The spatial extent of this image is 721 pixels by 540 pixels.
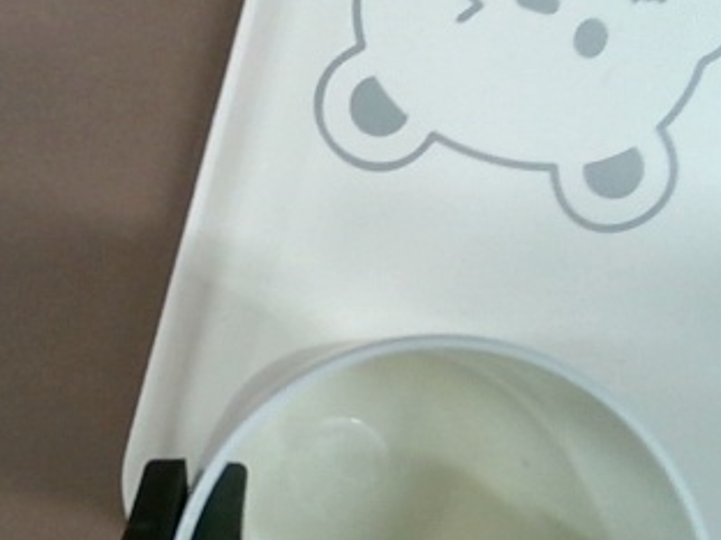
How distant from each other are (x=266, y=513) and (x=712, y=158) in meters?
0.143

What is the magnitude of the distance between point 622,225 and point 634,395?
45mm

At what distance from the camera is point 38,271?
0.225 meters

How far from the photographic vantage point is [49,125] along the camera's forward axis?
0.219 m

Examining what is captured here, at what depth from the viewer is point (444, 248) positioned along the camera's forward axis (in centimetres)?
23.3

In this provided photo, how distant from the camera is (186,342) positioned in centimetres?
22.7

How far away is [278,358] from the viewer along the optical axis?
0.232 m

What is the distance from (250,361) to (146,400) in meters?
0.028

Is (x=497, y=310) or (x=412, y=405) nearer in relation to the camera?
(x=412, y=405)

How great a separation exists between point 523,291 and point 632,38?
0.227ft

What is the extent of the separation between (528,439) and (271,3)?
0.386 feet

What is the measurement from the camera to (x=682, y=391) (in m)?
0.248

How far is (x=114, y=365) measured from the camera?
23.1 centimetres

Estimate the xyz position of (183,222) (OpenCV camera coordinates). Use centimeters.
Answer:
(-4.6, -1.2, 22.7)

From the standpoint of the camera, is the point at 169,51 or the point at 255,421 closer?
the point at 255,421

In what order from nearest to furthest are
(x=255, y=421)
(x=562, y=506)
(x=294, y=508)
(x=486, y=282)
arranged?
(x=255, y=421)
(x=562, y=506)
(x=294, y=508)
(x=486, y=282)

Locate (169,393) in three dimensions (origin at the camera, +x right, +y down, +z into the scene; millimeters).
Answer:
(-49, 32, 228)

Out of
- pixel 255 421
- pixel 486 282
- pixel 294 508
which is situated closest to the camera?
pixel 255 421

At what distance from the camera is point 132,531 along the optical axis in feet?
0.451

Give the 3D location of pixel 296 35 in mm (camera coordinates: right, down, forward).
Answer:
(-16, -58, 219)

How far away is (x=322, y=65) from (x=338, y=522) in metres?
0.111

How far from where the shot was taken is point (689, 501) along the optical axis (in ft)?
0.538
